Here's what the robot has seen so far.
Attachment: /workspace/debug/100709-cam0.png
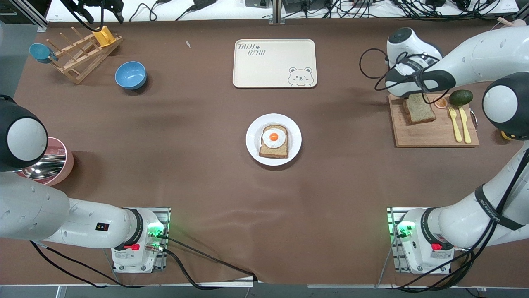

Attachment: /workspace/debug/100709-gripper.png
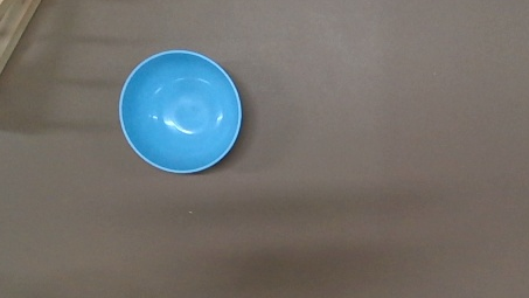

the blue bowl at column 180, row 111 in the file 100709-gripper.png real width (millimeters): 137
